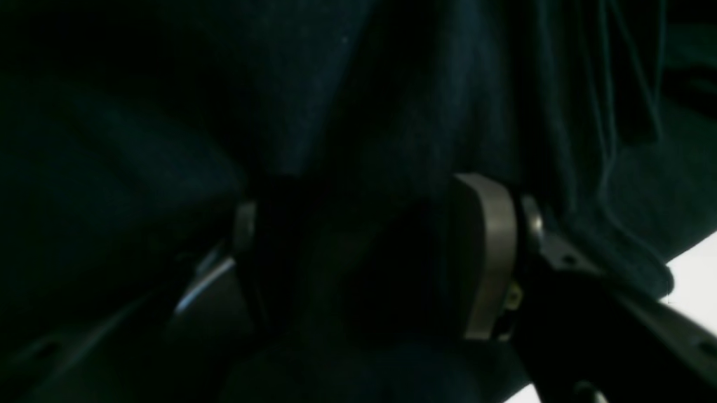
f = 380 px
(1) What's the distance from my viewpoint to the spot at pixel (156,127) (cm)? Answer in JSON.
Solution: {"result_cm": 10.8}
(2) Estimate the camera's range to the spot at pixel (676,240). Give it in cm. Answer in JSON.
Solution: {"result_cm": 13.4}
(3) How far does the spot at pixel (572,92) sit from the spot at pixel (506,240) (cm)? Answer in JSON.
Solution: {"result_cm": 8.3}
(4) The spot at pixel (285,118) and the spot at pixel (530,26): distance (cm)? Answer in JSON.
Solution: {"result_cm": 8.7}
